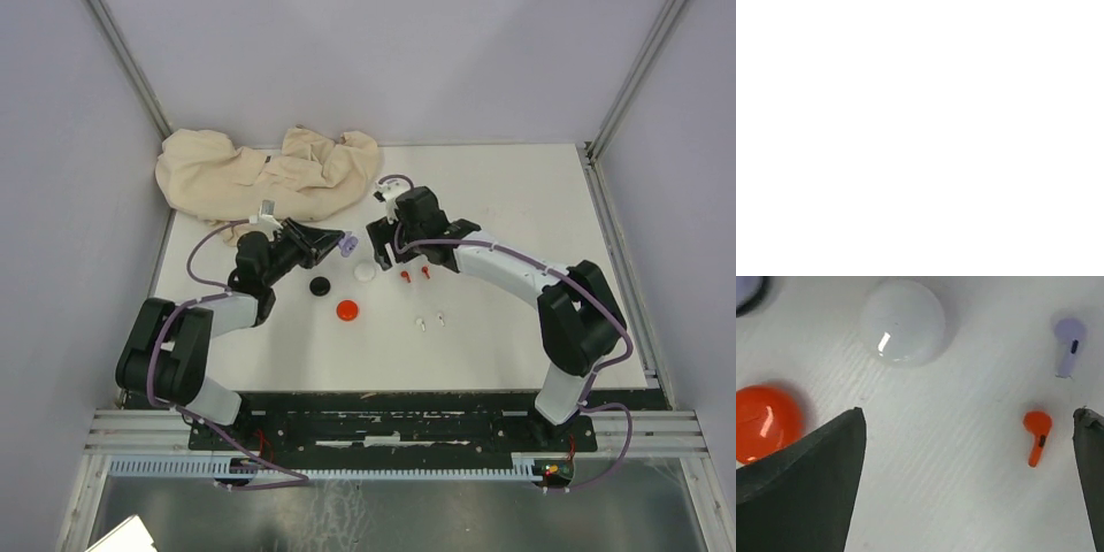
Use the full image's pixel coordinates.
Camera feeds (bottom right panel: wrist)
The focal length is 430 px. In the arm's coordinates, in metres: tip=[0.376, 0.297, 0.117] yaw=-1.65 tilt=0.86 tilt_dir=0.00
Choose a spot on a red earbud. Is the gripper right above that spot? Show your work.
Red earbud: pixel (1037, 434)
Spot straight below the gripper: (986, 391)
Error right in the image ≈ 0.029 m
Error up in the image ≈ -0.023 m
Image right, in the arm's axes = (cos(yaw), sin(yaw)) = (cos(-1.65), sin(-1.65)) = (-0.079, -0.997)
Image up, in the arm's axes = (-sin(yaw), cos(yaw)) = (0.997, -0.079)
Move = error right × image right + error up × image up = 0.029 × (-0.079, -0.997) + (-0.023) × (0.997, -0.079) = (-0.025, -0.027) m
Goal = tip + move = (0.376, 0.297) + (-0.025, -0.027) = (0.351, 0.270) m
Distance to move = √((-0.025)² + (-0.027)²) = 0.037 m
Lined up (within 0.02 m)? 0.037 ≥ 0.02, so no
